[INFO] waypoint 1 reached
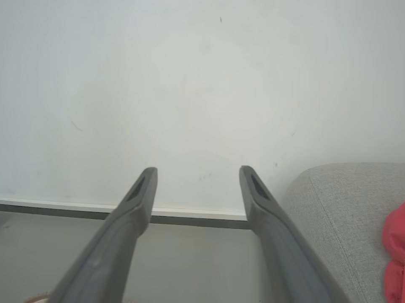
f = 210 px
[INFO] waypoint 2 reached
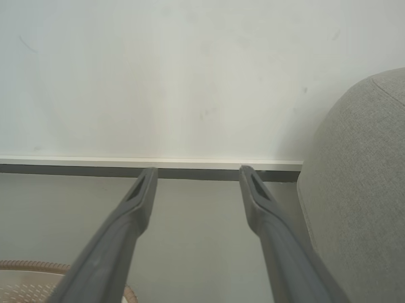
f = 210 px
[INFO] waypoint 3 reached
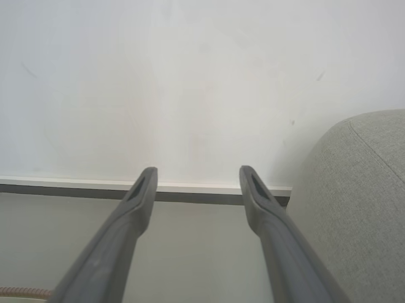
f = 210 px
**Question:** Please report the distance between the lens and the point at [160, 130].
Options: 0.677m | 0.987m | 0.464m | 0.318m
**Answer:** 0.464m

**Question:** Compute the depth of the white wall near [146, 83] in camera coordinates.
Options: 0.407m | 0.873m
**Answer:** 0.407m

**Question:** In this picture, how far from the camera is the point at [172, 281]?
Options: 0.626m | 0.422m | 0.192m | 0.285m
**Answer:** 0.422m

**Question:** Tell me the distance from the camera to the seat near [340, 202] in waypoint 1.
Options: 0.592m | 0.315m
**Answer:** 0.315m

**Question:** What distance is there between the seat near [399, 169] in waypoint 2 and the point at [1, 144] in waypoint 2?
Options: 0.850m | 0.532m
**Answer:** 0.850m

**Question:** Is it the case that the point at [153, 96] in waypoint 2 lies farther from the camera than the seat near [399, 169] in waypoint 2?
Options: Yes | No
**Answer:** Yes

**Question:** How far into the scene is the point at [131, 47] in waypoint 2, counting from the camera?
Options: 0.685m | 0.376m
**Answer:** 0.376m

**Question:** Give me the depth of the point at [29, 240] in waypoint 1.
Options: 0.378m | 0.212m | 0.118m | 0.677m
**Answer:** 0.677m

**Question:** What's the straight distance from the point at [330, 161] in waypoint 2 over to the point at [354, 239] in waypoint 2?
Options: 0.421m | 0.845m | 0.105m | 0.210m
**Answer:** 0.105m

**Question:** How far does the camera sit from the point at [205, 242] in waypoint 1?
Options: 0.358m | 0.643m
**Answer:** 0.643m

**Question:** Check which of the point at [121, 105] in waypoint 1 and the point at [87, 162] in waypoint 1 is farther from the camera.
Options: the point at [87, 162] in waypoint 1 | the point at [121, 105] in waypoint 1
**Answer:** the point at [87, 162] in waypoint 1

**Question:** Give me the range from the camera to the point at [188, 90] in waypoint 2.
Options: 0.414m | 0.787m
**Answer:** 0.414m

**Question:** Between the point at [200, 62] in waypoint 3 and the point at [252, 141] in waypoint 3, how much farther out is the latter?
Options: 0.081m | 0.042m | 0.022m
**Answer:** 0.081m

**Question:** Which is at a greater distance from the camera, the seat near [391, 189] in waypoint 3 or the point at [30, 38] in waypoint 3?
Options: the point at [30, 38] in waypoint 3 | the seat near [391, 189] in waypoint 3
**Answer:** the point at [30, 38] in waypoint 3

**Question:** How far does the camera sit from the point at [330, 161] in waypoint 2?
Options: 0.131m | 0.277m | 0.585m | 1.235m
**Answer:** 0.277m

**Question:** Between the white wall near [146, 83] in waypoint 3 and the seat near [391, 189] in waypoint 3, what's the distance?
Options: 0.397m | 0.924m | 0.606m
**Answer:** 0.397m

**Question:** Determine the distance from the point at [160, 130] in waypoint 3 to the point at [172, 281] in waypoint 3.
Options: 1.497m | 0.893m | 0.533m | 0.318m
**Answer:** 0.318m

